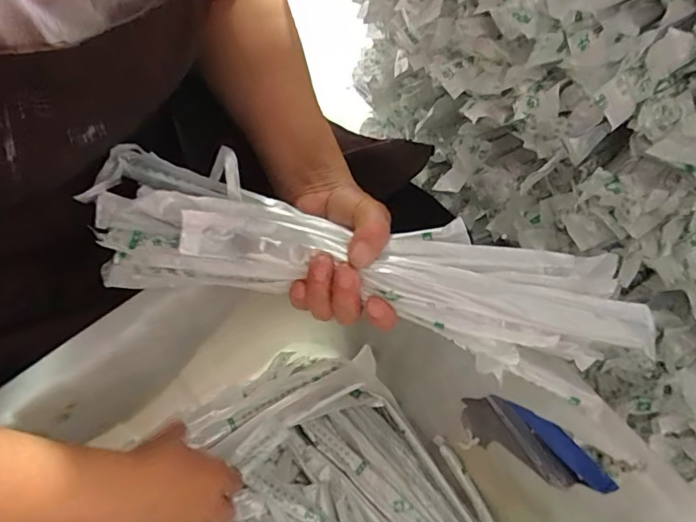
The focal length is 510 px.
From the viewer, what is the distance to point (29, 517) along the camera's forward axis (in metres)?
0.262

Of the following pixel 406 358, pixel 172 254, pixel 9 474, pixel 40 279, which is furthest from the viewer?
pixel 406 358

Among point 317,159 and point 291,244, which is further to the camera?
point 317,159

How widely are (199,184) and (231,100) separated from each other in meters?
0.079

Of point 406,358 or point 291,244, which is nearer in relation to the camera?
point 291,244

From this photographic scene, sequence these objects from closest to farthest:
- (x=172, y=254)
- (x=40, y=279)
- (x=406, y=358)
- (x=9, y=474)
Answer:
1. (x=9, y=474)
2. (x=172, y=254)
3. (x=40, y=279)
4. (x=406, y=358)

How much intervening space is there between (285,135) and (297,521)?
35.0cm

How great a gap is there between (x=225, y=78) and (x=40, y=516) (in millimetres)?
297

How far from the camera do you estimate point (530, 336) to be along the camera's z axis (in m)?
0.295

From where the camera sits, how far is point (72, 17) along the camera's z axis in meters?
0.212

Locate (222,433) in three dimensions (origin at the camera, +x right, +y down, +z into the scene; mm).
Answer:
(-120, 165, 484)

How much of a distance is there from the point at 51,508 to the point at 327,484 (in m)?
0.295

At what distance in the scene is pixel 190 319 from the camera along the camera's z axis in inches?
15.25

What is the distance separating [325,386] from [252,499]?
12.2cm

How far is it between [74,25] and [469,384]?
35.9 cm

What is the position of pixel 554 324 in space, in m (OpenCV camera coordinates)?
(0.115, 0.036, 0.284)

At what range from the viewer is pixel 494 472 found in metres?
0.468

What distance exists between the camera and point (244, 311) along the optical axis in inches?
16.57

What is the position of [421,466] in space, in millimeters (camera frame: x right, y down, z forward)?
(77, 215, 532)

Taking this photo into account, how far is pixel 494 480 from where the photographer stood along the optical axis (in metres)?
0.475

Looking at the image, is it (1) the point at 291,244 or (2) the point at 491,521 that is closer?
(1) the point at 291,244

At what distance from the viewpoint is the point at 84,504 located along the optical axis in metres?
0.288

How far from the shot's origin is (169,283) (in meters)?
0.341
